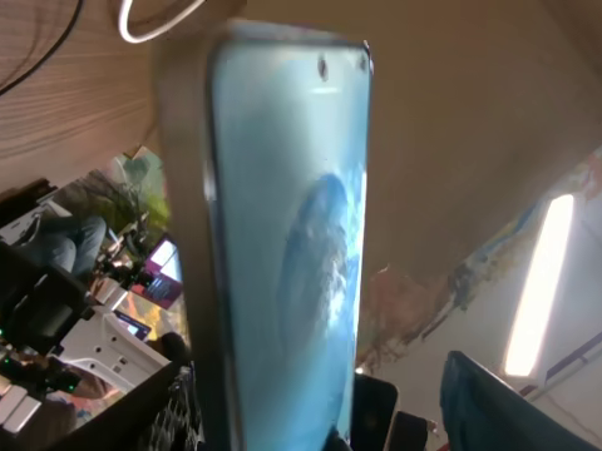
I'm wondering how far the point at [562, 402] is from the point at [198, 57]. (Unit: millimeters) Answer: 3399 millimetres.
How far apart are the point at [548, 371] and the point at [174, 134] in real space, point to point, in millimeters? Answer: 3340 millimetres.
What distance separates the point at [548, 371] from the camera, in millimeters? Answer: 2710 millimetres.
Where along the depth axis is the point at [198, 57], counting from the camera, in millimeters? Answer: 61 millimetres.
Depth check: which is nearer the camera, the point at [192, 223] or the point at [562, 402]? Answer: The point at [192, 223].
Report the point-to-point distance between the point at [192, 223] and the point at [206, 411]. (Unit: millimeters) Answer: 43 millimetres.
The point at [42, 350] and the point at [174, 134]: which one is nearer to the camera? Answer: The point at [174, 134].
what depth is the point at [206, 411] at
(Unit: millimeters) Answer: 88 millimetres.
